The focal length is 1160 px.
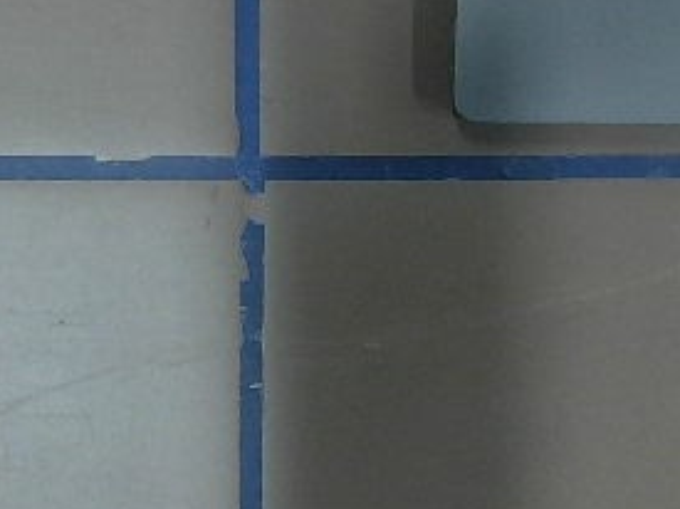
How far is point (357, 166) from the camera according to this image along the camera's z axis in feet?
1.553

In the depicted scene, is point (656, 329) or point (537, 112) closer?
point (537, 112)

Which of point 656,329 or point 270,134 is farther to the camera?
point 656,329

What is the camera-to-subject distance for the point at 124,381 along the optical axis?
19.22 inches

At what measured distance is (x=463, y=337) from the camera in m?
0.495

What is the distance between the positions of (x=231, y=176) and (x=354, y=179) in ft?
0.166

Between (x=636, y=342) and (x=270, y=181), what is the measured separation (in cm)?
16.7

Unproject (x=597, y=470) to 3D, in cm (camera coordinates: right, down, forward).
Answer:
(10.8, 9.1, 51.4)

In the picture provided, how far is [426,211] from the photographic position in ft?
1.574

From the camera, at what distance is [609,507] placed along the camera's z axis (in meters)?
0.519

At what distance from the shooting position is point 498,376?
1.641ft

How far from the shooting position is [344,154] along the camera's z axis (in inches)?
18.57

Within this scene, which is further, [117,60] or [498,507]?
[498,507]

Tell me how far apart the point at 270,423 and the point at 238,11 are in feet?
0.573

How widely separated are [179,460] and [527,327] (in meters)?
0.158

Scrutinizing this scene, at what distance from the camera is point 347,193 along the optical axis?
47.6 centimetres

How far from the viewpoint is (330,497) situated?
0.508m

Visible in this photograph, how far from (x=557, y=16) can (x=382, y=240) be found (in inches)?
4.48

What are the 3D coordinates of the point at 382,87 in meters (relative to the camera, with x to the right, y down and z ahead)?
(0.017, -0.067, 0.466)

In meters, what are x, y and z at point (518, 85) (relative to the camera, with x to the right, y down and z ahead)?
(0.070, -0.067, 0.464)

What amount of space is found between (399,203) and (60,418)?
17.0cm
